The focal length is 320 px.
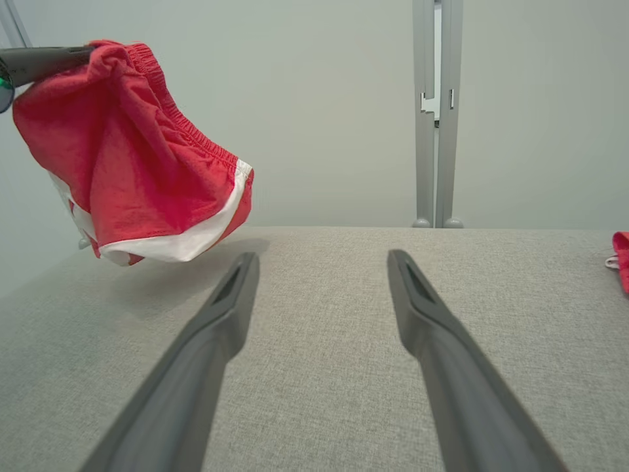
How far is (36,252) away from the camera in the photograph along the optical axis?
814mm

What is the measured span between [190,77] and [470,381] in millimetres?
850

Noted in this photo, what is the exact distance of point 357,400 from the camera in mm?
221

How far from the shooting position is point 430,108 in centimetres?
62.4

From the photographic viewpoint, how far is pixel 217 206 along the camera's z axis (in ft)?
1.152

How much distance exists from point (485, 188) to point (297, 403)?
0.604 m

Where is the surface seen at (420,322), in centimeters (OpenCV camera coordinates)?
(2.7, 2.2, 8.2)

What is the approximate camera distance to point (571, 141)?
574mm

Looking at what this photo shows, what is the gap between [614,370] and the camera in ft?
0.685

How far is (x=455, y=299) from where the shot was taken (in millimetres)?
291

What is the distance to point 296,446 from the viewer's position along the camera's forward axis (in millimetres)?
202

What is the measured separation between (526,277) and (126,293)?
0.439m

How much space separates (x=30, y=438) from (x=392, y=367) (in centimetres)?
28.6

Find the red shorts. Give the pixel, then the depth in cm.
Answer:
[148, 177], 32.7 cm

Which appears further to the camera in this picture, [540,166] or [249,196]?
[540,166]

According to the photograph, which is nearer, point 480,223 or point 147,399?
point 147,399

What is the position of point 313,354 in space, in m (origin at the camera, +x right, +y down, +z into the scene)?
(-0.001, 0.096, 0.260)

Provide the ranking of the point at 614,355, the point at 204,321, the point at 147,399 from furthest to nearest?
the point at 614,355, the point at 204,321, the point at 147,399
